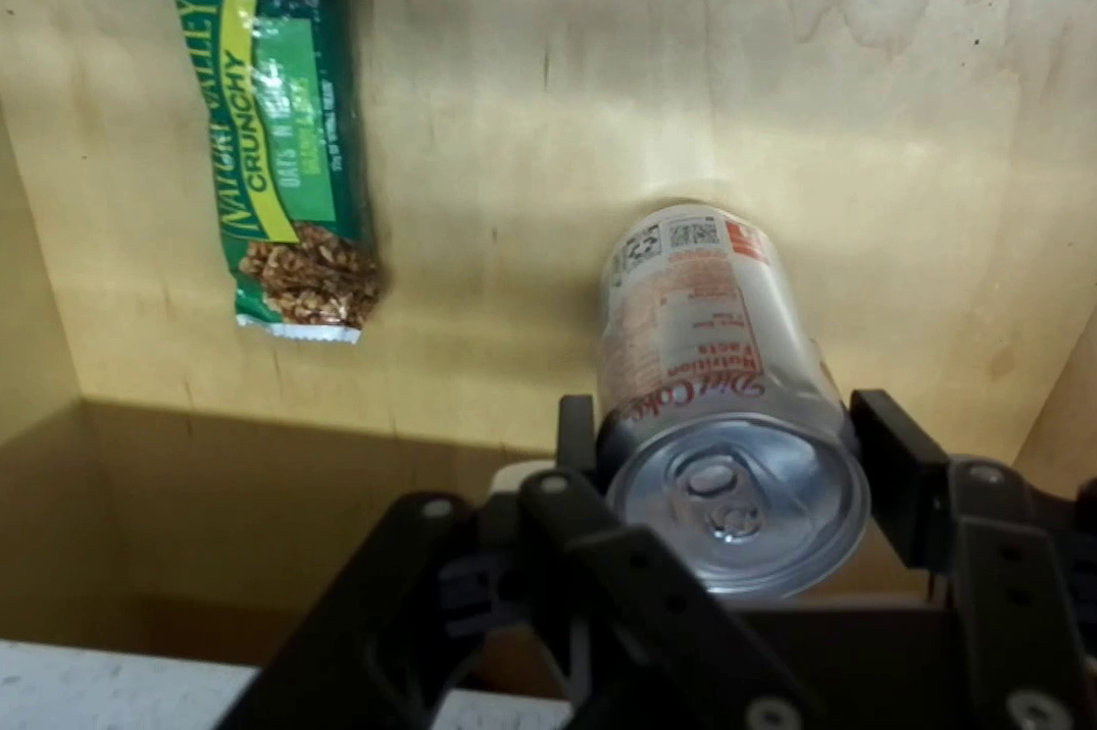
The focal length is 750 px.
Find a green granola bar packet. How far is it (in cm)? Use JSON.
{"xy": [285, 150], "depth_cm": 19.0}
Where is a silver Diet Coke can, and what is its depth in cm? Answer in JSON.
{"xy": [693, 303], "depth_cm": 17.1}
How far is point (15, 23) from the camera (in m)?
0.203
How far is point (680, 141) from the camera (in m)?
0.213
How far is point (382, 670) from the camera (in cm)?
8.7
